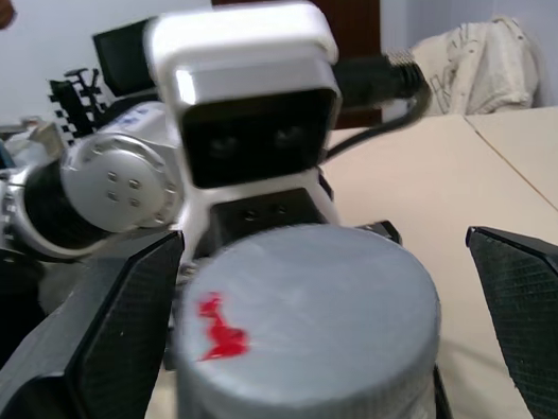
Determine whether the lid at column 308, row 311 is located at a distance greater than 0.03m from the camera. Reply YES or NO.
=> YES
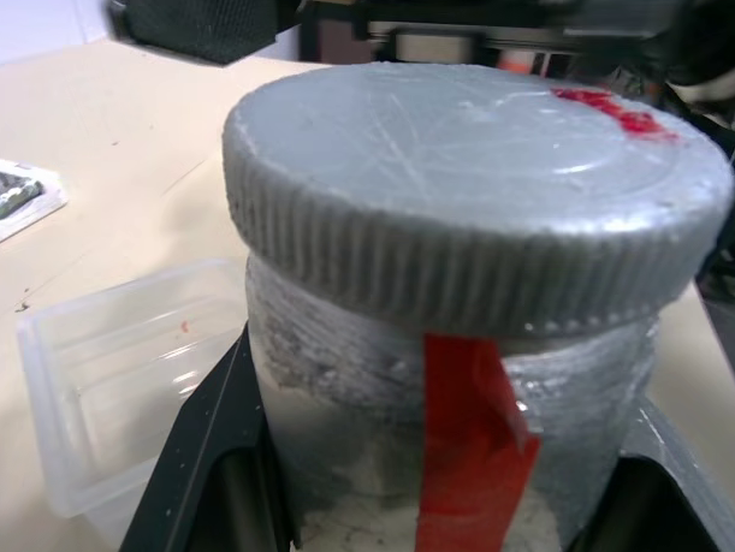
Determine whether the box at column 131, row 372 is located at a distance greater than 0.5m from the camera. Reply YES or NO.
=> NO
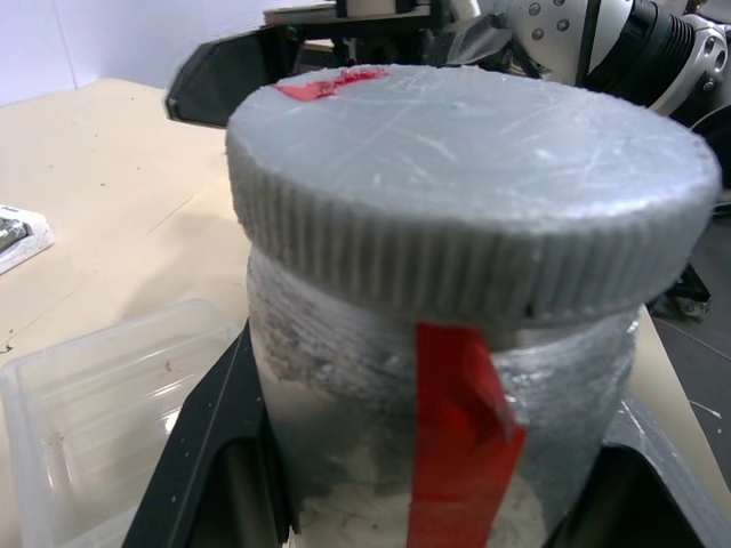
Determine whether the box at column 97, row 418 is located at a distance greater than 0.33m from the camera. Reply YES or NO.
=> NO
